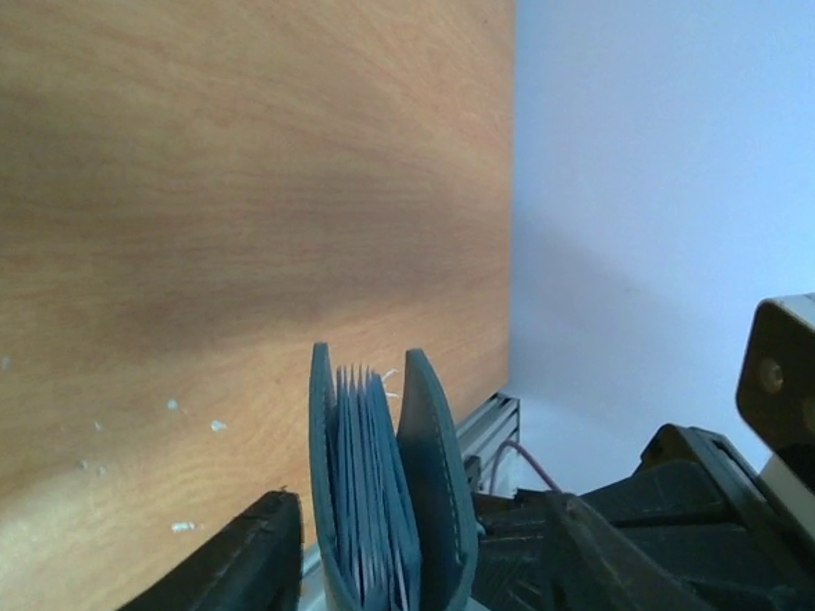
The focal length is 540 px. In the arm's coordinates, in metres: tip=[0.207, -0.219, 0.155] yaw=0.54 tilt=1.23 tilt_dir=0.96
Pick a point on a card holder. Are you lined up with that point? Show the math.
Card holder: pixel (435, 471)
Spot straight below the gripper: left of the image
Offset right in the image ≈ 0.017 m
Offset up in the image ≈ 0.004 m
Image right, in the arm's axes = (cos(yaw), sin(yaw)) = (cos(0.54), sin(0.54)) = (0.858, 0.514)
Image up, in the arm's axes = (-sin(yaw), cos(yaw)) = (-0.514, 0.858)
Move = offset right * image right + offset up * image up = 0.017 * (0.858, 0.514) + 0.004 * (-0.514, 0.858) = (0.013, 0.012) m
Goal = tip + move = (0.207, -0.219) + (0.013, 0.012) = (0.220, -0.207) m
Distance to move = sqrt(0.013^2 + 0.012^2) = 0.018 m
Lined up (within 0.02 m)? 0.018 < 0.02, so yes
